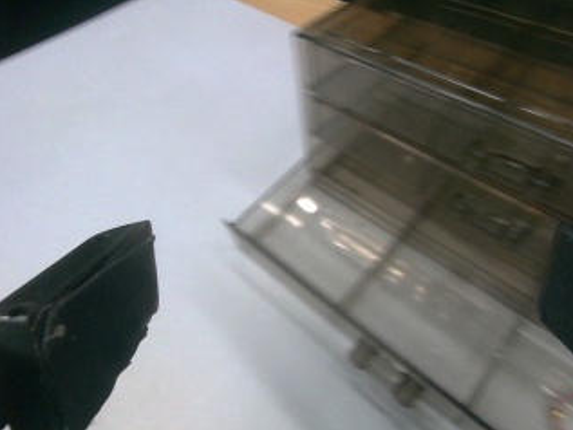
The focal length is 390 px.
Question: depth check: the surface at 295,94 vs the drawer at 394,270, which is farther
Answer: It's the surface at 295,94.

